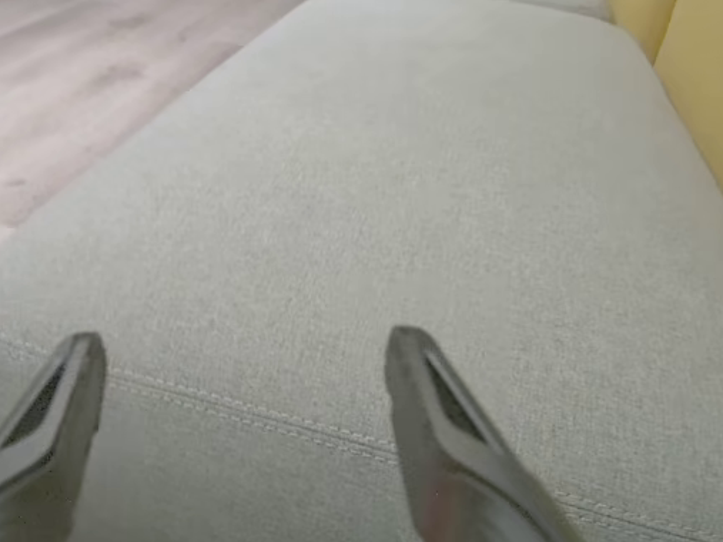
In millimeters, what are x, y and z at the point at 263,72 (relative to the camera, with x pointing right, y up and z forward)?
(-108, 218, 771)

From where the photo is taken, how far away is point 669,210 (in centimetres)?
61.9

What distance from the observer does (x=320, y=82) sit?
0.734 m

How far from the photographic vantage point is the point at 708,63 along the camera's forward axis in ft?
3.157

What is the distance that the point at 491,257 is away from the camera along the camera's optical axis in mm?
485

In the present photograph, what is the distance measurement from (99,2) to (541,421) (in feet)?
7.929

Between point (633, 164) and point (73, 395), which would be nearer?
point (73, 395)

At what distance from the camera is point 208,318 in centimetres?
40.5

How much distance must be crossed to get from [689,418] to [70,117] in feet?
4.646

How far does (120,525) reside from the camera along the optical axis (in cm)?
38.5

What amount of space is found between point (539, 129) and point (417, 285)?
324 millimetres

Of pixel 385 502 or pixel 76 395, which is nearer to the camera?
pixel 76 395

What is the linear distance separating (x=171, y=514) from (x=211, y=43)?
1915 mm

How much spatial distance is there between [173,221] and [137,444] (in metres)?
0.161

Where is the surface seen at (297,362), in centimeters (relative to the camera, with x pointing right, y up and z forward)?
(-3.6, -5.1, 39.1)

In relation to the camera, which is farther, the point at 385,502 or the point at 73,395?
the point at 385,502

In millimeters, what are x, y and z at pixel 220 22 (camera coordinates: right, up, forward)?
(-461, 815, 2286)

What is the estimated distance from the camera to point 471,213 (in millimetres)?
526

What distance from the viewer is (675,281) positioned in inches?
20.45

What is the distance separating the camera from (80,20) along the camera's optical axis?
84.17 inches

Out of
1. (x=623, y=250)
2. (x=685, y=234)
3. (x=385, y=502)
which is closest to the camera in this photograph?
(x=385, y=502)

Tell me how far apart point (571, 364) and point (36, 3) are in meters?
2.402

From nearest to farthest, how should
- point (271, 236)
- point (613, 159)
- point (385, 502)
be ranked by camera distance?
point (385, 502), point (271, 236), point (613, 159)
